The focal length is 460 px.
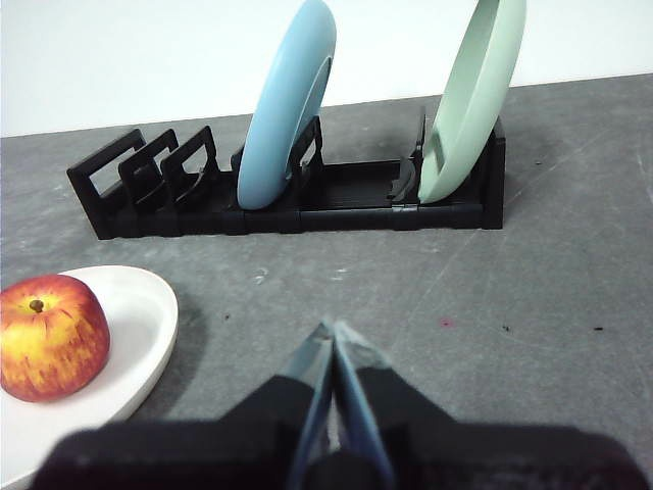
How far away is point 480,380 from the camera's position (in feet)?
0.860

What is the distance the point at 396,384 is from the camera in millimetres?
93

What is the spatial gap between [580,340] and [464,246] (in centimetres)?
12.0

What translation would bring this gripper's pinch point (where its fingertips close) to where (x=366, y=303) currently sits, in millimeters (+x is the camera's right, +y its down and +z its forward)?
(23, 18, 199)

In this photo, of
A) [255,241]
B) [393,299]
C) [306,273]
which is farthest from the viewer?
[255,241]

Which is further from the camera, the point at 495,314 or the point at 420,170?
the point at 420,170

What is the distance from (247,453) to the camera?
5.3 cm

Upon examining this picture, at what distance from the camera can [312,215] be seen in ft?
1.388

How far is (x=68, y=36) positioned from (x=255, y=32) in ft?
1.065

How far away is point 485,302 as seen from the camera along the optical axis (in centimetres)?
31.5

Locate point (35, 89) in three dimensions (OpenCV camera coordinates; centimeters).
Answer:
(-54.0, -27.8, 83.1)

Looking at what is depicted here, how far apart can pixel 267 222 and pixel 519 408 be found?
27.2 centimetres

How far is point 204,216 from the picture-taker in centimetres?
44.6

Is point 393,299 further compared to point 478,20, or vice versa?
point 478,20

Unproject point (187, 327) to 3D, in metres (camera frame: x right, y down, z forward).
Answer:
(-0.109, 0.062, 0.342)

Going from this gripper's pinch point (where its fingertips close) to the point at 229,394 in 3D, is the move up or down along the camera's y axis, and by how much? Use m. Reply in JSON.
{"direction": "down", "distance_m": 0.067}

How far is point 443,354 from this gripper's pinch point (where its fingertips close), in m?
0.168

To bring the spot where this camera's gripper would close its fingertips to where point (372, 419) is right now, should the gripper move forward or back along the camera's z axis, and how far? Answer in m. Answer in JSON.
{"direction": "back", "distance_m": 0.054}

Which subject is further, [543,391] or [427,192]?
[427,192]

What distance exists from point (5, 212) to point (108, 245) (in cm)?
22.1

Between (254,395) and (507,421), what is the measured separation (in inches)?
7.62

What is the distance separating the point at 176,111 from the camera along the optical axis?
81.5 cm

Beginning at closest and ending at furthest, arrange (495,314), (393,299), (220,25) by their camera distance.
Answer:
(495,314)
(393,299)
(220,25)

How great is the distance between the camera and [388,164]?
1.604 feet

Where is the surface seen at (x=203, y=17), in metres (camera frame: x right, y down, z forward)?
(-0.204, -0.352, 0.721)

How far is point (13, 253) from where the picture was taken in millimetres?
482

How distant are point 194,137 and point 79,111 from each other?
1.654ft
